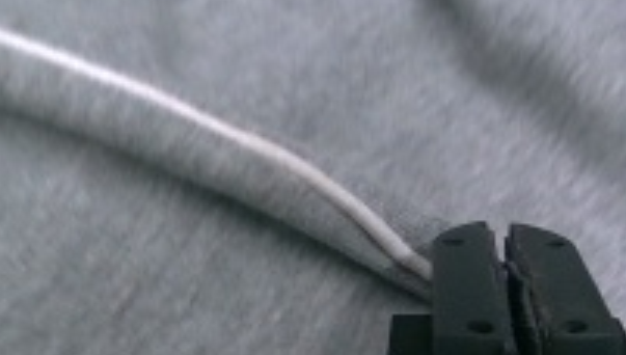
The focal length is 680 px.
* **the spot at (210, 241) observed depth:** 10.1 cm
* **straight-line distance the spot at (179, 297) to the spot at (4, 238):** 2.9 cm
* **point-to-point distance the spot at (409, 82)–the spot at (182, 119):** 5.1 cm
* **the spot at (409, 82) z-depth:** 13.9 cm
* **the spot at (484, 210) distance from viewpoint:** 12.9 cm
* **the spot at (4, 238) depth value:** 10.8 cm
